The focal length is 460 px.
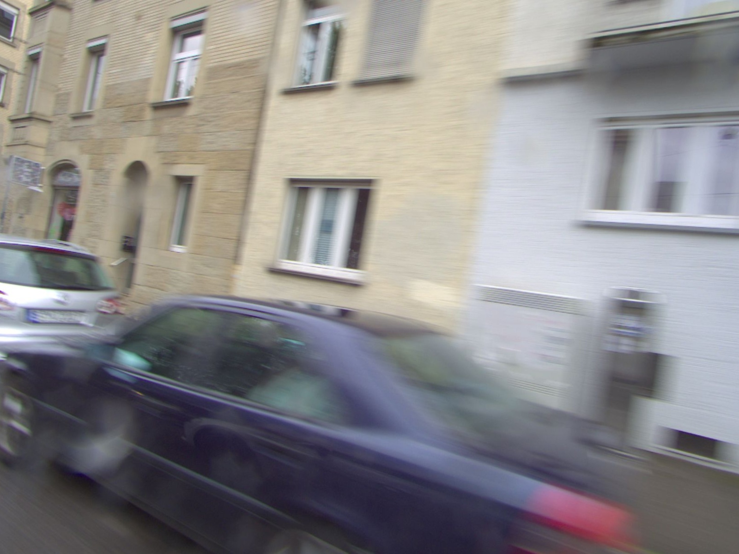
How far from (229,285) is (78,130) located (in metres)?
7.49

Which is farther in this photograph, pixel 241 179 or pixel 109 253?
pixel 109 253

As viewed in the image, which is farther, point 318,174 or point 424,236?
point 318,174

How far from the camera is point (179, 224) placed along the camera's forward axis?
10.2m

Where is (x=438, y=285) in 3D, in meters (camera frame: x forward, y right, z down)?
(6.58, 0.99, 0.12)

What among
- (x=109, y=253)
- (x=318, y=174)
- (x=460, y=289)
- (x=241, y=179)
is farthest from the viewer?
(x=109, y=253)

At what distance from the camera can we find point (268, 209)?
8.49m

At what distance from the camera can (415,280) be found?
6763mm

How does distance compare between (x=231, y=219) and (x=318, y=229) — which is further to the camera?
(x=231, y=219)

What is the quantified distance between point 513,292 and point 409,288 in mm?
1746

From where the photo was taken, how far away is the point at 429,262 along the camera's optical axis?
22.0 feet

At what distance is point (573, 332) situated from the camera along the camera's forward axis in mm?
5114

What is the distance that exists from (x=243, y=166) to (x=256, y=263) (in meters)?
1.90

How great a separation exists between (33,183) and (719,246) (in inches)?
620

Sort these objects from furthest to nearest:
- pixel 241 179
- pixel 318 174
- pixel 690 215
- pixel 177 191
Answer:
pixel 177 191, pixel 241 179, pixel 318 174, pixel 690 215

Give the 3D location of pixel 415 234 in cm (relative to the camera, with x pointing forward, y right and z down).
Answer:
(686, 69, -61)

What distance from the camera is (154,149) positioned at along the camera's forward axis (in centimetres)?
1044

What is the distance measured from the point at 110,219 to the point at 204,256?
366 cm

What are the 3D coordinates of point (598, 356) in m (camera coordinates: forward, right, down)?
(5.43, 2.75, 0.92)

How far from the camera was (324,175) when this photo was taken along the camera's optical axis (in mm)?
7923

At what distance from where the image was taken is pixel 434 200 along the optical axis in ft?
22.2

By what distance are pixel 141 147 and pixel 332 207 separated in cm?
573

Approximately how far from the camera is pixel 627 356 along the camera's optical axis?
16.1 feet
